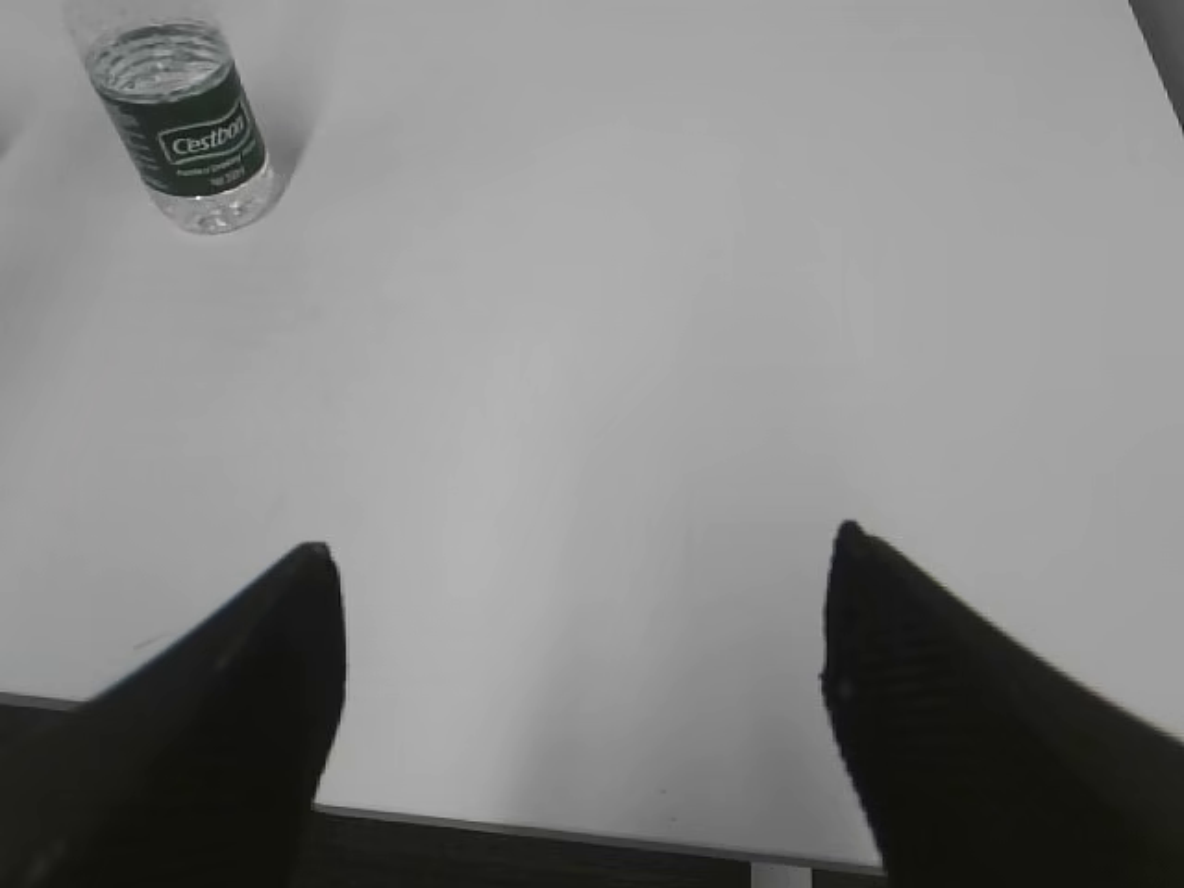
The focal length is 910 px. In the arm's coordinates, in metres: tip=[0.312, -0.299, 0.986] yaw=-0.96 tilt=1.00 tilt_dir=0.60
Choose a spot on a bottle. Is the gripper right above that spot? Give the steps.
Bottle: pixel (158, 60)
Going straight down, the gripper lands at: (567, 845)
Error right in the picture ≈ -0.170 m
Error up in the picture ≈ 0.287 m
Picture right, in the arm's axes = (cos(yaw), sin(yaw)) = (cos(-0.96), sin(-0.96)) = (0.574, -0.819)
Picture up, in the arm's axes = (-sin(yaw), cos(yaw)) = (0.819, 0.574)
Move = error right * picture right + error up * picture up = -0.170 * (0.574, -0.819) + 0.287 * (0.819, 0.574) = (0.137, 0.304) m
New position = tip + move = (0.312, -0.299) + (0.137, 0.304) = (0.449, 0.005) m
Distance to move = sqrt(0.137^2 + 0.304^2) = 0.333 m
Lined up (within 0.02 m)? 0.333 >= 0.02, so no
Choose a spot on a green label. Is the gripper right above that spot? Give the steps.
Green label: pixel (195, 147)
Going straight down, the gripper lands at: (567, 845)
Error right in the picture ≈ -0.168 m
Error up in the picture ≈ 0.281 m
Picture right, in the arm's axes = (cos(yaw), sin(yaw)) = (cos(-0.96), sin(-0.96)) = (0.574, -0.819)
Picture up, in the arm's axes = (-sin(yaw), cos(yaw)) = (0.819, 0.574)
Move = error right * picture right + error up * picture up = -0.168 * (0.574, -0.819) + 0.281 * (0.819, 0.574) = (0.134, 0.299) m
New position = tip + move = (0.312, -0.299) + (0.134, 0.299) = (0.446, 0.000) m
Distance to move = sqrt(0.134^2 + 0.299^2) = 0.328 m
Lined up (within 0.02 m)? 0.328 >= 0.02, so no
